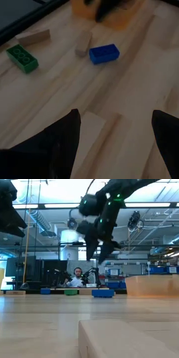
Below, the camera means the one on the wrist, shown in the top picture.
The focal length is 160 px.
Q1. How much further along its pointing direction must the tool tip go to reach the level of the blue block at <104, 53>? [mm] Roughly is fine. Answer in JSON.
A1. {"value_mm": 273}

Q2. How much further along its pointing direction must the tool tip go to reach the level of the green block at <22, 58>? [mm] Roughly is fine. Answer in JSON.
A2. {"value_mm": 233}

Q3. In which direction and by how much should the end effector translate sideways to align with the blue block at <104, 53>? [mm] Roughly is fine. Answer in JSON. Positive means right.
A3. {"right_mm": -11}

Q4. What left/right and up/down correction puts the green block at <22, 58> dead ahead of the jaws? [mm] Roughly is fine. Answer in JSON. Use signs: + is right and up.
A4. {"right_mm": -177, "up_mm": 5}

Q5. Where is the blue block at <104, 53> vertically relative to where my hand is pointing, in the wrist camera image? [mm] Roughly is fine. Answer in JSON. Count up as positive.
A5. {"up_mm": 12}

